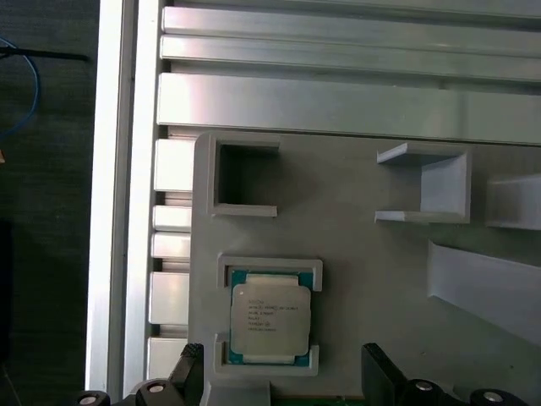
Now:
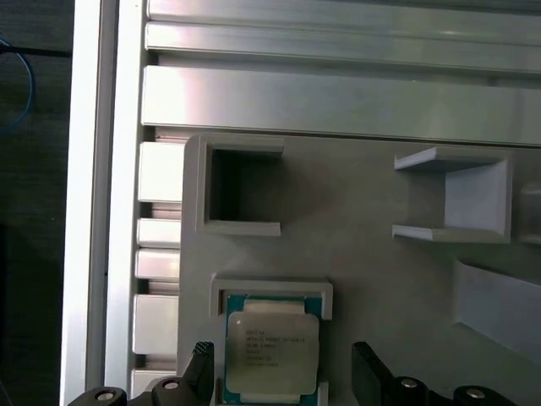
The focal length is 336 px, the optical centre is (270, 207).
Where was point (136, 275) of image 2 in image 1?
[152, 255]
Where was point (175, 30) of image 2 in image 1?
[186, 41]
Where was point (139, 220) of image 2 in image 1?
[154, 207]
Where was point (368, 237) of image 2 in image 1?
[354, 221]
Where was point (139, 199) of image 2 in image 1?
[155, 188]
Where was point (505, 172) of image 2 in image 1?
[465, 164]
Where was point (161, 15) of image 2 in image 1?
[174, 29]
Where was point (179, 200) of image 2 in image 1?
[190, 190]
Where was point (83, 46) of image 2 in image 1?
[106, 55]
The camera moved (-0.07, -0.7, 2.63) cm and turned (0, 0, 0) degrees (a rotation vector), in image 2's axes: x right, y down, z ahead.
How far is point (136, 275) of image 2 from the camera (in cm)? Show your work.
In image 1: (152, 255)
Lens distortion: small
With the camera's turn undone = (152, 255) rotated by (0, 0, 0) degrees = (152, 255)
Disparity in y = 255 − 275 = -20 px
Pixels from centre = 255 − 207 = 48 px
Depth = (focal length × move down − pixels from centre × move ahead) / disparity = (336 × (-0.7) − 48 × 2.63) / (-20) = (-235.2 − 126.24) / (-20) = -361.44 / (-20) = 18.1 cm
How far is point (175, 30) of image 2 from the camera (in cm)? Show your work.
In image 1: (186, 41)
Lens distortion: small
With the camera's turn undone = (186, 41) rotated by (0, 0, 0) degrees = (186, 41)
Disparity in x = 186 − 175 = 11 px
Pixels from centre = 186 − 270 = -84 px
Depth = (focal length × move right − pixels from centre × move ahead) / disparity = (336 × (-0.07) − (-84) × 2.63) / 11 = (-23.52 − (-220.92)) / 11 = 197.4 / 11 = 17.9 cm
